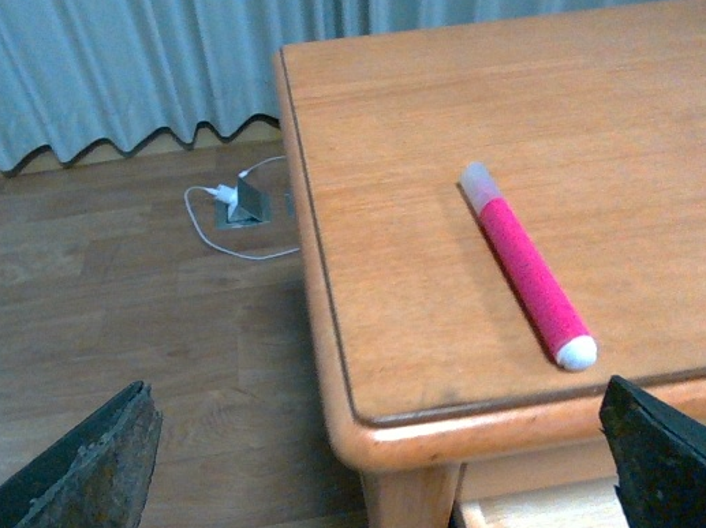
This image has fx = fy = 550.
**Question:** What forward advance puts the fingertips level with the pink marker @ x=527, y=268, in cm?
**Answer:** about 13.6 cm

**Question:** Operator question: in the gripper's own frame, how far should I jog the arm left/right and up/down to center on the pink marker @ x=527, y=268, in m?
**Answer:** right: 0.083 m, down: 0.040 m

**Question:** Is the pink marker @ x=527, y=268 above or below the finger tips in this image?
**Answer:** above

